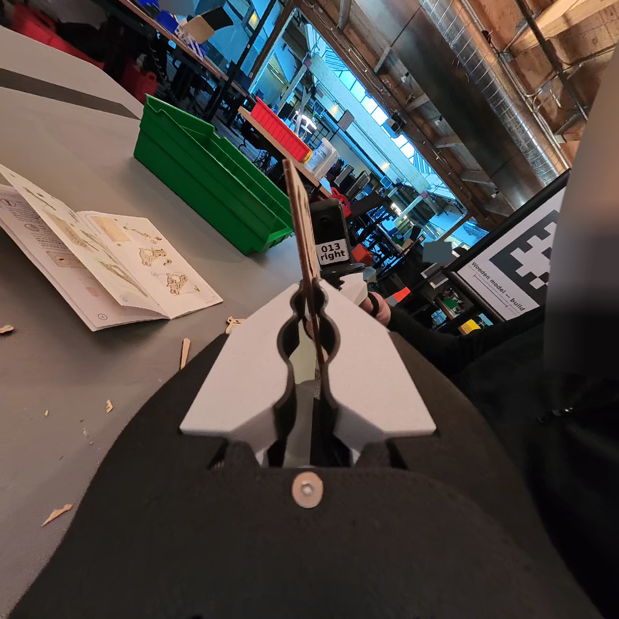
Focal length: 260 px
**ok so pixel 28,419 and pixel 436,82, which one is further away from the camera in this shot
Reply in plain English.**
Pixel 436,82, I'd say.

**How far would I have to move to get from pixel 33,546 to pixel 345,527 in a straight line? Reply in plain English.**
Around 18.8 centimetres, point to point.

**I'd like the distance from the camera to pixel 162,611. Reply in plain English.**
The depth is 3.7 centimetres.

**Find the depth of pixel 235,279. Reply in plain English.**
I'd estimate 42.6 centimetres.

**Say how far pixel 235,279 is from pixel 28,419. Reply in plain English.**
29.6 centimetres

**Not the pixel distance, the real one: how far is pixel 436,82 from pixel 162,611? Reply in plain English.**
Best guess: 480.0 centimetres.

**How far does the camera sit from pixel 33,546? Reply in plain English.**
Somewhere near 13.1 centimetres.

